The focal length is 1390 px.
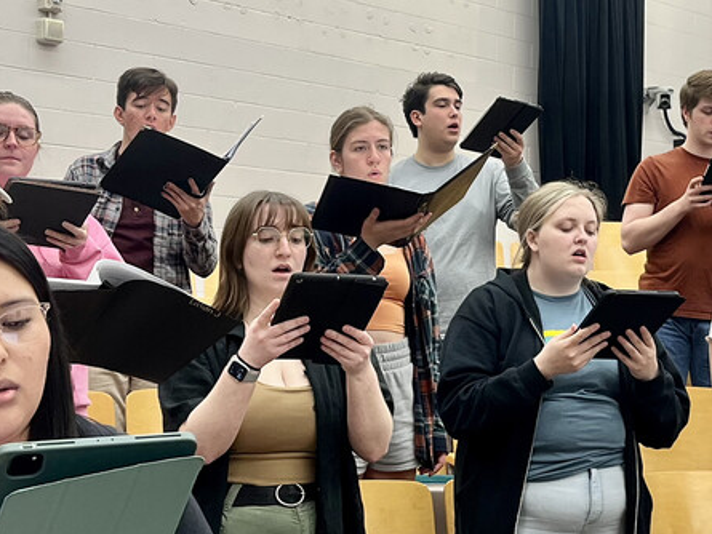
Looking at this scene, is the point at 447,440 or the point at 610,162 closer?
the point at 447,440

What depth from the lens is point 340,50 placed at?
756 centimetres

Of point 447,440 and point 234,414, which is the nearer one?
point 234,414

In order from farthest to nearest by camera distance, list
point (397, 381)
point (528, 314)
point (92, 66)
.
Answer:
point (92, 66), point (397, 381), point (528, 314)

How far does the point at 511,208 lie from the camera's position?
13.3ft

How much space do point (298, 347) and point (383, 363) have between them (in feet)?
3.28

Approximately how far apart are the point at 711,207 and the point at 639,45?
5392mm

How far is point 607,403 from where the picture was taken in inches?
108

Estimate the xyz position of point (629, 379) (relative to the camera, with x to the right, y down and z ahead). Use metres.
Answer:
(0.55, 0.22, 2.73)

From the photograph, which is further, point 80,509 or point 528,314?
point 528,314

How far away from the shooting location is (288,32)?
289 inches

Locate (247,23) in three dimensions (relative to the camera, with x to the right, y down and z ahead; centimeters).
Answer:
(-53, -122, 718)

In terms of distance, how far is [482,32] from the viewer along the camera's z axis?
8.33m

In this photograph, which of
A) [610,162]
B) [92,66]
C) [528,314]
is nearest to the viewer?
[528,314]

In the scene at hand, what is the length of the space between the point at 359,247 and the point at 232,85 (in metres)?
4.14

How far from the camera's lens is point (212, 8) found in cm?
704

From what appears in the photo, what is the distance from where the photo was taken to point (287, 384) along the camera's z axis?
2493mm

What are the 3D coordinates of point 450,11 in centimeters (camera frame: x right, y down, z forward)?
(55, -148, 816)

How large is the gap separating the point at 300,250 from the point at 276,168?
4.67 meters

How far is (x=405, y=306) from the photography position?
348 cm

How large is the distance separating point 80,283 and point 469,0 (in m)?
6.45

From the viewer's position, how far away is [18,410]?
130 cm

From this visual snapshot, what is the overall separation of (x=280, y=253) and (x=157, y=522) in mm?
1535
